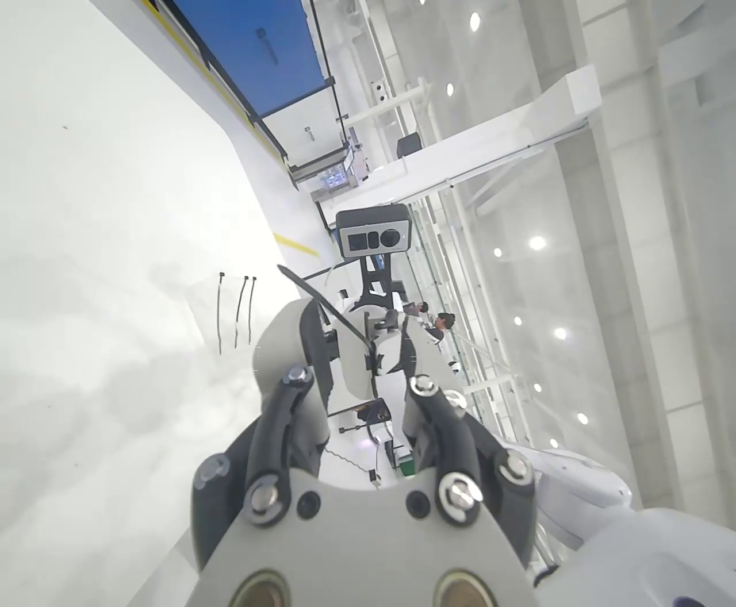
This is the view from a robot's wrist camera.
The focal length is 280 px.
What's the depth to the point at (483,43)? Tell me briefly. Around 3.29 m.
The point at (553,246) and the point at (131,80): which of them is farther from the lens? Tell me briefly. The point at (553,246) is more distant.
Who's closer to the camera, the point at (161,494) or the point at (645,427)? Tell me briefly. That's the point at (161,494).
what depth is the point at (585,339) at
Tell me briefly. Looks like 3.45 m.
Estimate the camera's range to the point at (555,179). Tell me briefly. The point at (555,179) sits about 3.25 m away.
